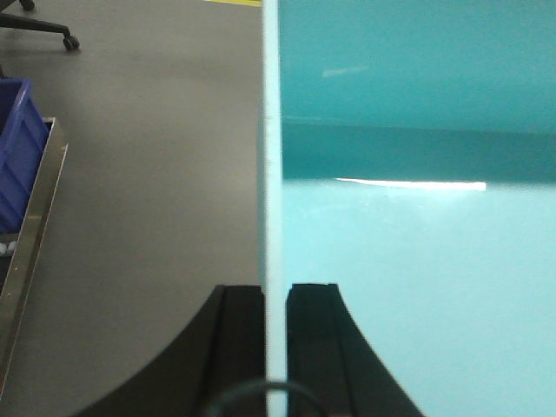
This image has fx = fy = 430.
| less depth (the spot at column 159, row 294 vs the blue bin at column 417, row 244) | the blue bin at column 417, row 244 |
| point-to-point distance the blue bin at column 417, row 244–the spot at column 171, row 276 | 1129 millimetres |
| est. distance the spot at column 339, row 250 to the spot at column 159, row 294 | 1094 millimetres |
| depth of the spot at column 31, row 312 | 1159 millimetres |
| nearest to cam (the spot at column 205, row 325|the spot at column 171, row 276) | the spot at column 205, row 325 |
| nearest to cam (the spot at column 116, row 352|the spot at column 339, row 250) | the spot at column 339, row 250 |
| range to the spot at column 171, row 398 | 72 millimetres |
